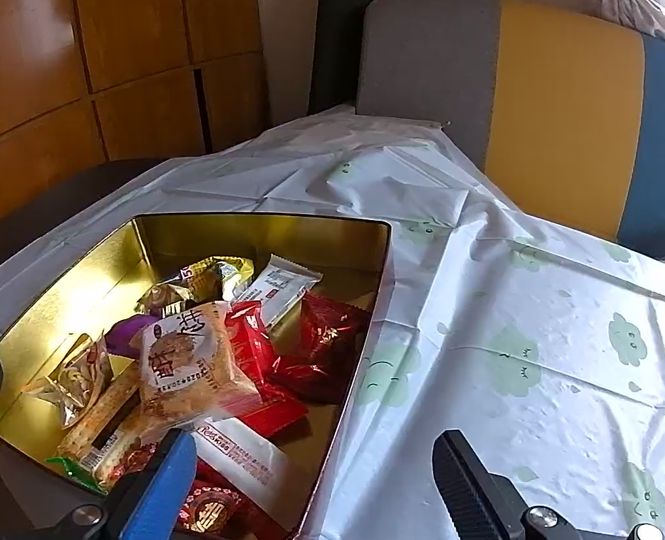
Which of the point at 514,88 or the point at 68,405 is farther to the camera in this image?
the point at 514,88

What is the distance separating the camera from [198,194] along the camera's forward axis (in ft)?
1.762

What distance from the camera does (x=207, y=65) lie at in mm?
1138

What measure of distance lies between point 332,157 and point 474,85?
0.541m

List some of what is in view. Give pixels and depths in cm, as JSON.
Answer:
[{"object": "red round sweet", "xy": [212, 508], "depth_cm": 16.3}, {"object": "white bar", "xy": [251, 452], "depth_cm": 18.6}, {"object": "tablecloth", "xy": [578, 367], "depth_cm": 25.7}, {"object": "chair", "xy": [565, 93], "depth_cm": 76.6}]

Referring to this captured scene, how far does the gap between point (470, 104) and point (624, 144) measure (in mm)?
390

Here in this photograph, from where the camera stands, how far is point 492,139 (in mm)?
897

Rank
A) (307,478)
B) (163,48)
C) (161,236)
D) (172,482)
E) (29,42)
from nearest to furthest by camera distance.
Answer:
(172,482)
(307,478)
(161,236)
(29,42)
(163,48)

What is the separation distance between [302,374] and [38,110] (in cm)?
90.5

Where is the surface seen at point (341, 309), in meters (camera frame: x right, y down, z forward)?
(0.006, 0.027, 0.270)

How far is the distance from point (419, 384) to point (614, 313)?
8.56 inches

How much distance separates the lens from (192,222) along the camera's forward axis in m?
0.379

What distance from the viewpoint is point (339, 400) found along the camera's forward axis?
232 millimetres

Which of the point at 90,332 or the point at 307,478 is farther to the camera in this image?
the point at 90,332

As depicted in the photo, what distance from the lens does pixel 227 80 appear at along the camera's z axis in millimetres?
1238

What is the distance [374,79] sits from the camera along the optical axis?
3.265 feet

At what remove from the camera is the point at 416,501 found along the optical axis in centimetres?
18.3

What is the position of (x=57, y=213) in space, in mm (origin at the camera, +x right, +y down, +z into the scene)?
(-481, -118, 588)
